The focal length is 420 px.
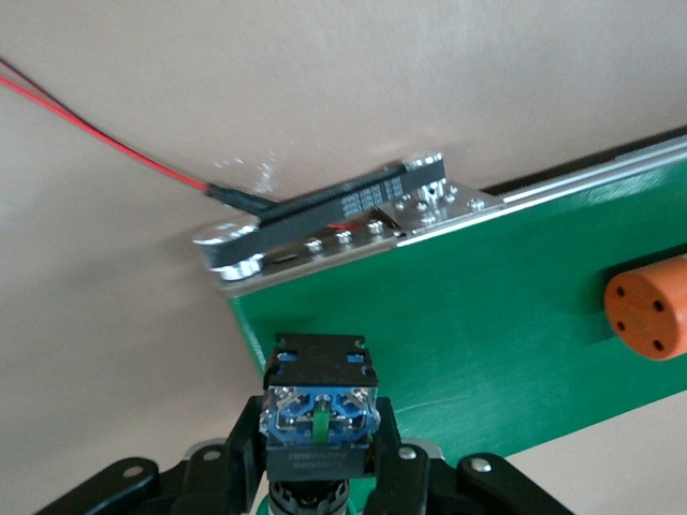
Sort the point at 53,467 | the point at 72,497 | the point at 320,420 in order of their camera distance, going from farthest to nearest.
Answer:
the point at 53,467
the point at 320,420
the point at 72,497

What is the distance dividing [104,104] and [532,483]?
23.3 cm

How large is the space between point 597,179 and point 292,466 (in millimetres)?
182

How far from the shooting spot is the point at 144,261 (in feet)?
0.76

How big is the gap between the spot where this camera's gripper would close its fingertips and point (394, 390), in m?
0.06

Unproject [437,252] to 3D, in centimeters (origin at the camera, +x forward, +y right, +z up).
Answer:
(18.8, 4.1, 0.4)

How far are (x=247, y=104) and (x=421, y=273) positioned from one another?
0.407ft

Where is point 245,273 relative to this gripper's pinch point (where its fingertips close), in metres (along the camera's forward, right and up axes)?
(0.014, -0.033, 0.058)

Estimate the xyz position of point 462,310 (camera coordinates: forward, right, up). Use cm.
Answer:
(20.2, 5.6, -2.3)

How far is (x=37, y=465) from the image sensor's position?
26.3cm

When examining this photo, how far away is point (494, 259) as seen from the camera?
19.5 centimetres

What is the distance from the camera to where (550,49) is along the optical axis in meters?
0.23

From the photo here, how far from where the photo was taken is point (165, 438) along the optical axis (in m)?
0.28

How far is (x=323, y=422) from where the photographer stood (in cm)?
12.4

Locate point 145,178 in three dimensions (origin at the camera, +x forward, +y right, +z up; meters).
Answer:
(0.217, -0.106, 0.044)

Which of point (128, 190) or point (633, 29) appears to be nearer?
point (128, 190)

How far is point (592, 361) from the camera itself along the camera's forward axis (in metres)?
0.23

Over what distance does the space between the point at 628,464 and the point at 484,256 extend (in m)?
0.34

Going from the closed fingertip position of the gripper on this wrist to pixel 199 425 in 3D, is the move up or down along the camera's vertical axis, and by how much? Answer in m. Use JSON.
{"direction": "down", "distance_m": 0.047}

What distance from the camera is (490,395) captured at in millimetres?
224

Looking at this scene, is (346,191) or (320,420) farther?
(346,191)

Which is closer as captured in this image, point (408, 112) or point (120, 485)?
point (120, 485)

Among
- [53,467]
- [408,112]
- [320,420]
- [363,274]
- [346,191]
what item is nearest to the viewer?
[320,420]

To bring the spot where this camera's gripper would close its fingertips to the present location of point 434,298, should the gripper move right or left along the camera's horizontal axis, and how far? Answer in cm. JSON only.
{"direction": "right", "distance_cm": 5.1}

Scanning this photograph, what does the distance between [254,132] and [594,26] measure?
20.1 centimetres

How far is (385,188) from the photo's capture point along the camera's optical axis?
0.20 meters

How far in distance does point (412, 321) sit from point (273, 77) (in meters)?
0.14
